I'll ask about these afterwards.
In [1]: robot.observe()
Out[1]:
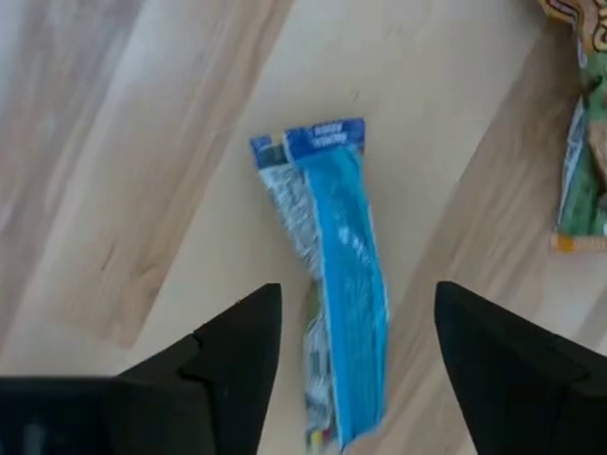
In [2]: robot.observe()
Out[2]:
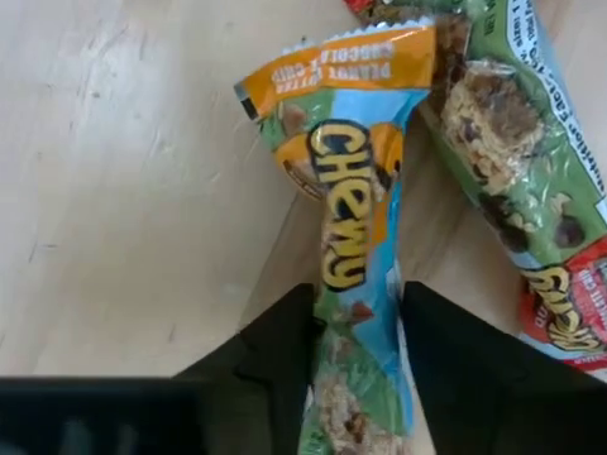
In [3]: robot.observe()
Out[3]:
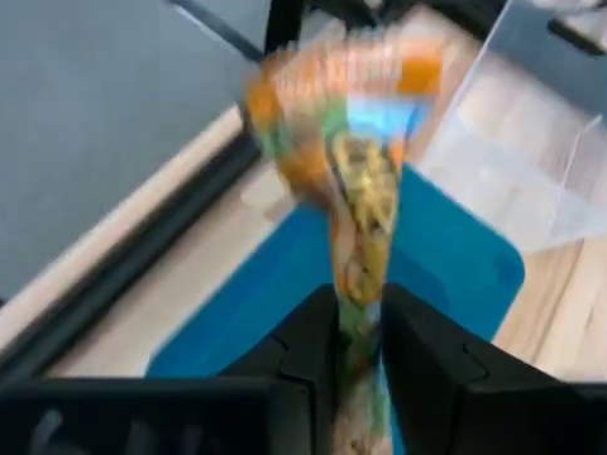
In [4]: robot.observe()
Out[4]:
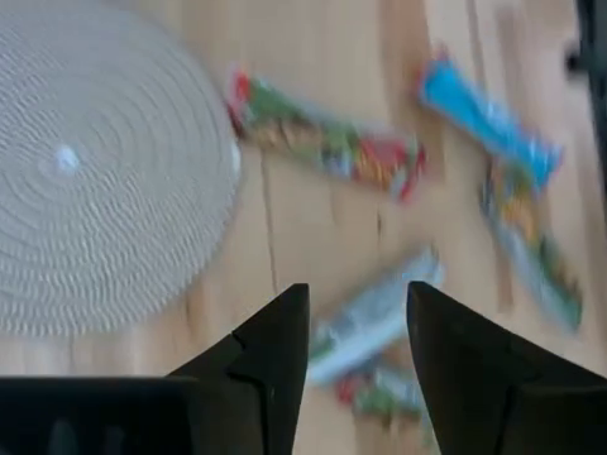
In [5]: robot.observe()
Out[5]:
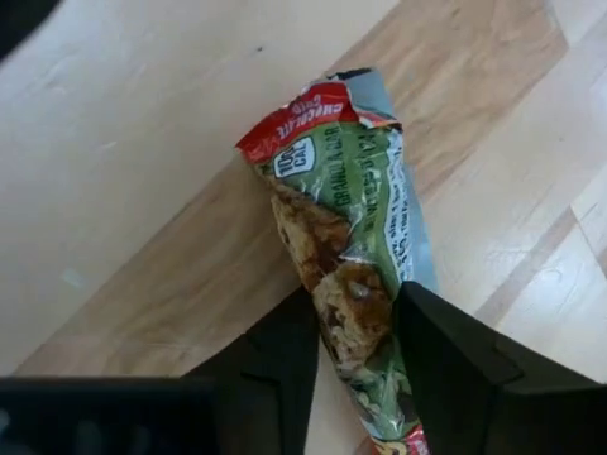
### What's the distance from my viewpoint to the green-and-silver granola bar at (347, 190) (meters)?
0.085 meters or so.

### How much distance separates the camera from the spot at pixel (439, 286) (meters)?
Roughly 0.126 meters.

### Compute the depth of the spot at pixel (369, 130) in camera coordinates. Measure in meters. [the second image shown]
That's 0.082 meters.

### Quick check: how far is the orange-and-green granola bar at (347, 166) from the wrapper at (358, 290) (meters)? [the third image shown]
I get 0.025 meters.

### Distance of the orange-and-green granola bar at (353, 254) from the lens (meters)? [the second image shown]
The camera is 0.089 meters from the orange-and-green granola bar at (353, 254).

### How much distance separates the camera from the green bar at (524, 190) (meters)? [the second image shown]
0.091 meters.

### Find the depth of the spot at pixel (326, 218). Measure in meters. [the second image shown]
The depth is 0.088 meters.

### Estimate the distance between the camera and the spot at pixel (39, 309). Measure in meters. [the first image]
It's 0.159 meters away.

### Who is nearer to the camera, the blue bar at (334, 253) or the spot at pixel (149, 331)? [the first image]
Going with the blue bar at (334, 253).

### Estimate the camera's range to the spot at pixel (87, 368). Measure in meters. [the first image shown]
About 0.166 meters from the camera.

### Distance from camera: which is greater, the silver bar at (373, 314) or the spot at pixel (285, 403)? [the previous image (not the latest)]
I think the silver bar at (373, 314).

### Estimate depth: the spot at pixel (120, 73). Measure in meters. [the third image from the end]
The spot at pixel (120, 73) sits about 1.245 meters away.

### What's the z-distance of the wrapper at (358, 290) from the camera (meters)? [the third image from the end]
Somewhere near 0.084 meters.

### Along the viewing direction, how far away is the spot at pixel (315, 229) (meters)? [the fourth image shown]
Looks like 0.273 meters.

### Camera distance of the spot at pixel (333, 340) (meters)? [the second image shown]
Roughly 0.095 meters.

